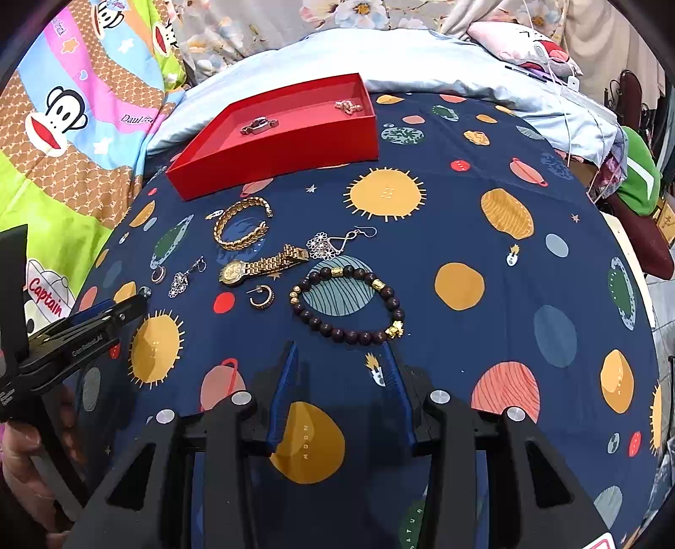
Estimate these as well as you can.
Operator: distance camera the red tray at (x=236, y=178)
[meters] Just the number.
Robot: 0.254
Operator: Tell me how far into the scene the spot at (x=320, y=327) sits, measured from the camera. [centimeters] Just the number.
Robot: 15.5
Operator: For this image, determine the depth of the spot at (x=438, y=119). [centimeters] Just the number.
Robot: 28.6
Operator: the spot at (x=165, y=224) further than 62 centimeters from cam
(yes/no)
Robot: no
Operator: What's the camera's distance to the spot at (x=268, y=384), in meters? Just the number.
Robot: 0.088
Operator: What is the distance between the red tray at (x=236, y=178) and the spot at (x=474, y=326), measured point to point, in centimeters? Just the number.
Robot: 26.5
